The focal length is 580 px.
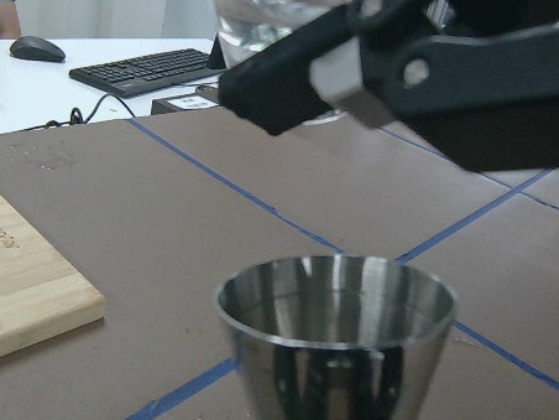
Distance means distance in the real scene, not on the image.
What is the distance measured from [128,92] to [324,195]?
60.2 centimetres

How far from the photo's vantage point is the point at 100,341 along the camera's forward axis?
39.1 centimetres

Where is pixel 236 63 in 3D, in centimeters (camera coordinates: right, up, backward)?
(-1.0, 3.5, -13.8)

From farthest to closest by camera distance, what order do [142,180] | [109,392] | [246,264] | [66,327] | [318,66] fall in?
[142,180], [246,264], [66,327], [109,392], [318,66]

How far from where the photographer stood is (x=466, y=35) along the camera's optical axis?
0.353ft

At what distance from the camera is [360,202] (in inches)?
26.73

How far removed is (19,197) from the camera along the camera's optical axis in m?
0.53

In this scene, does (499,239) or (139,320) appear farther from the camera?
(499,239)

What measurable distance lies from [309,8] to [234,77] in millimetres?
24

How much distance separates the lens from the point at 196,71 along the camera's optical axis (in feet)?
4.31

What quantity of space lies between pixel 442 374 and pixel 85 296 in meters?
0.27

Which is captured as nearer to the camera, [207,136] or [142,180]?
[142,180]

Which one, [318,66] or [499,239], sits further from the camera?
[499,239]

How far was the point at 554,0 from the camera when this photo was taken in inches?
4.25

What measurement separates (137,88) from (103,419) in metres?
0.90

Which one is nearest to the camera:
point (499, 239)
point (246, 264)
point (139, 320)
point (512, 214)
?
point (139, 320)

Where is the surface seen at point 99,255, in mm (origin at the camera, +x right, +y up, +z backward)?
(-148, -37, -475)

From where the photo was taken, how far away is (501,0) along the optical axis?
0.343ft

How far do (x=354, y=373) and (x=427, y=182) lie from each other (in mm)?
625

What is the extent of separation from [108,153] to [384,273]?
466mm

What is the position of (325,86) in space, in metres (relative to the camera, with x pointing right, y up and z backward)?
(0.009, 0.025, -0.116)

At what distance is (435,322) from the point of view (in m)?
0.23

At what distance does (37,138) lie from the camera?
0.64 m
